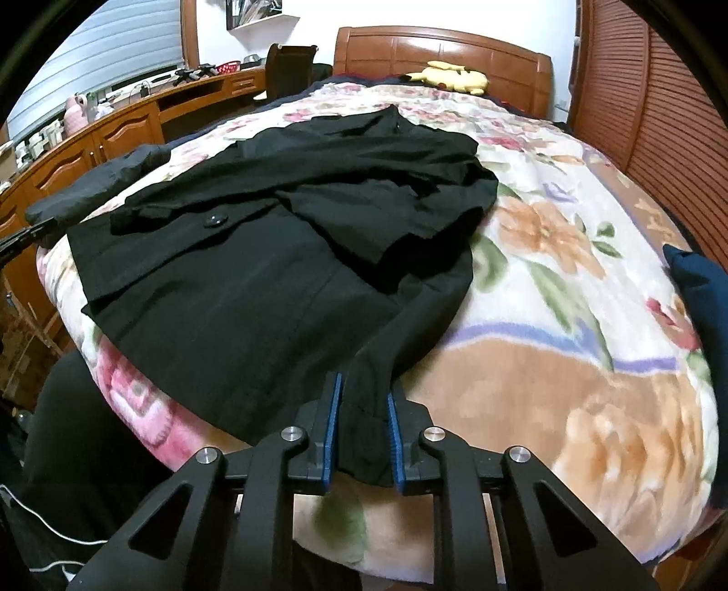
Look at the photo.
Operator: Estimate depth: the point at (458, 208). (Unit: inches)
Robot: approximately 7.1 inches
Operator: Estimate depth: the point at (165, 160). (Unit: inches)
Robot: approximately 19.3 inches
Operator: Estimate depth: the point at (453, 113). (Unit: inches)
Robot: approximately 30.8 inches
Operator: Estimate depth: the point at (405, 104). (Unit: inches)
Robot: approximately 35.2 inches
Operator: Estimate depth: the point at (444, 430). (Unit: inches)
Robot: approximately 3.0 inches
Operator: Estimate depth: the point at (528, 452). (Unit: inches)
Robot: approximately 2.4 inches
